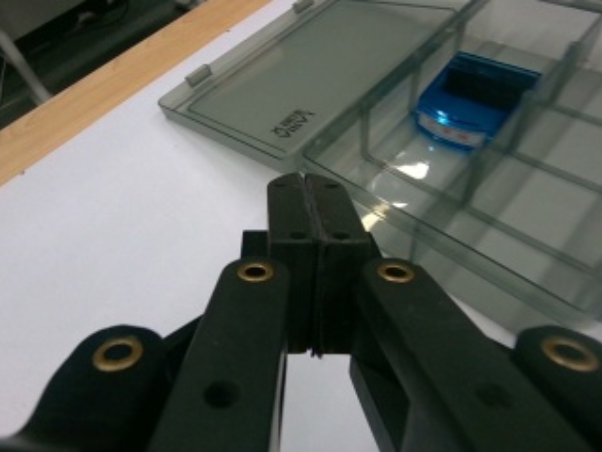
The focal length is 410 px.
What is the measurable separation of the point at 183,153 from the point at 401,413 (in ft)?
0.762

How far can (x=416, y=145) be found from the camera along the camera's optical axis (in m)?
0.247

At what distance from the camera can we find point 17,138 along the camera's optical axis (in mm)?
328

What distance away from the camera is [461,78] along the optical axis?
0.831 feet

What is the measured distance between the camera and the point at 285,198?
109 millimetres

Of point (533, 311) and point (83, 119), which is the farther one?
point (83, 119)

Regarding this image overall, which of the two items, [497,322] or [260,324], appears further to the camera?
[497,322]

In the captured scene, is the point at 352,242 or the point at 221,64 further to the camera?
the point at 221,64

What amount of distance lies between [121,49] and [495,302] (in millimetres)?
1826

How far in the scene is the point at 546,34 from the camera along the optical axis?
0.271 metres

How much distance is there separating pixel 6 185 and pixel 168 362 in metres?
0.276

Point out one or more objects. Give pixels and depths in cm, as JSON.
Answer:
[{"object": "lid", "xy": [300, 76], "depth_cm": 29.7}]

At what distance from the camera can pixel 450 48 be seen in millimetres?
255

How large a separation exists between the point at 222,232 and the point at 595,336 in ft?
0.584

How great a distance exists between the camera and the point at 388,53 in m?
0.305

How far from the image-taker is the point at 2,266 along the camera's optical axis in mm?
227

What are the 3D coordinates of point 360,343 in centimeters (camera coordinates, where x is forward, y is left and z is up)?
(8.4, -1.2, -2.4)

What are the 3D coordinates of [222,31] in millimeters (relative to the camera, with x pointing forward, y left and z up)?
(390, 76, 189)
